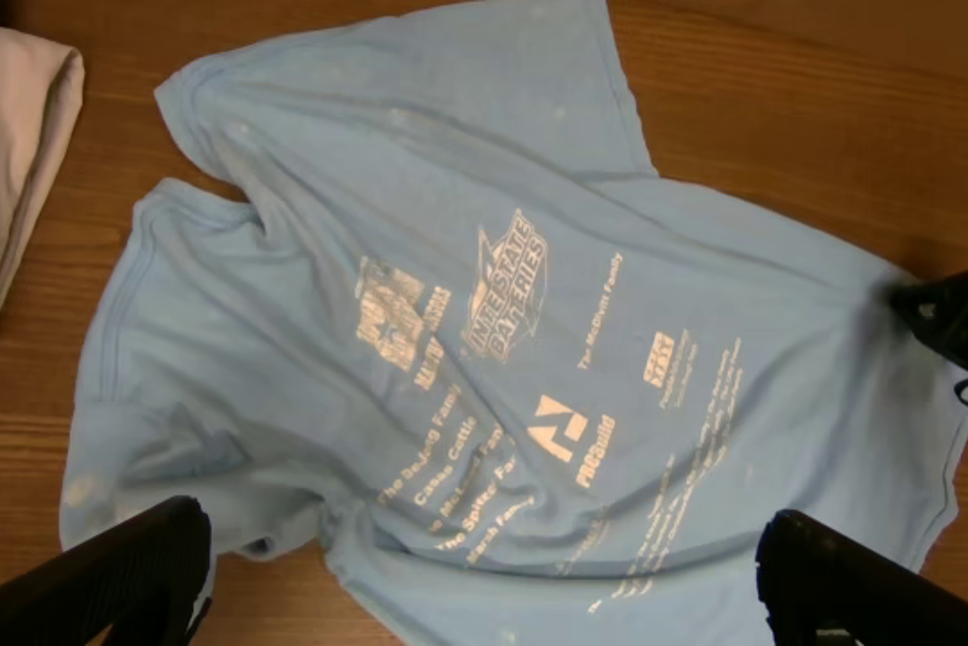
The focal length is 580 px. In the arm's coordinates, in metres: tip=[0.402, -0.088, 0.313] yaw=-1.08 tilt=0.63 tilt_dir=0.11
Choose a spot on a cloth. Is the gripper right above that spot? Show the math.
Cloth: at (25, 69)
Spot straight below the gripper: (364, 427)
Gap right in the picture ≈ -0.204 m
Gap up in the picture ≈ 0.209 m
Picture right, in the arm's axes = (cos(yaw), sin(yaw)) = (cos(-1.08), sin(-1.08)) = (0.471, -0.882)
Picture up, in the arm's axes = (-sin(yaw), cos(yaw)) = (0.882, 0.471)
Move = gap right × picture right + gap up × picture up = -0.204 × (0.471, -0.882) + 0.209 × (0.882, 0.471) = (0.088, 0.278) m
Goal = tip + move = (0.402, -0.088) + (0.088, 0.278) = (0.490, 0.190) m
Length of the move = √(0.088² + 0.278²) = 0.292 m
Lined up (within 0.02 m)? 0.292 ≥ 0.02, so no
